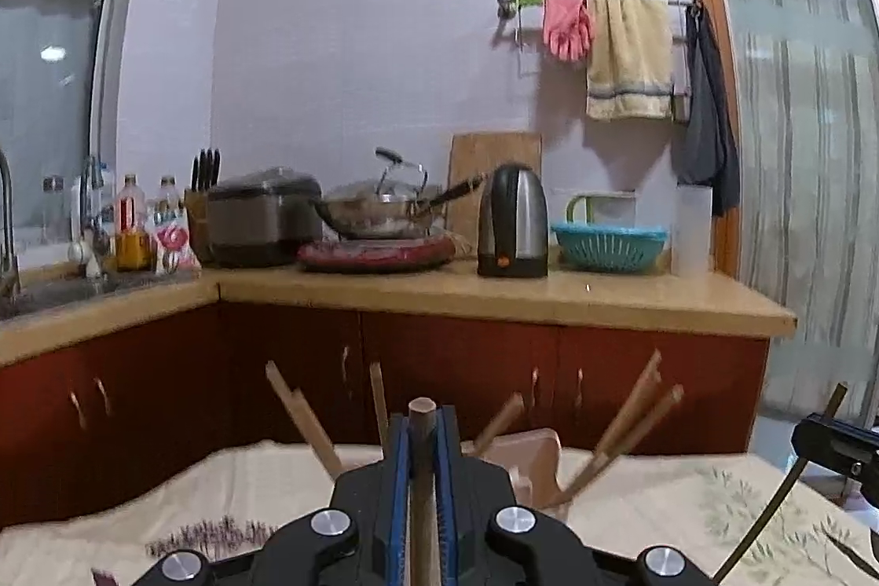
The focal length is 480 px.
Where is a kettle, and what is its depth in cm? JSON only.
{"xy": [510, 211], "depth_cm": 90.2}
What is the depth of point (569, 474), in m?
0.600
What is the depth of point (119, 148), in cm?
124.2
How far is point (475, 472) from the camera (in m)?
0.096
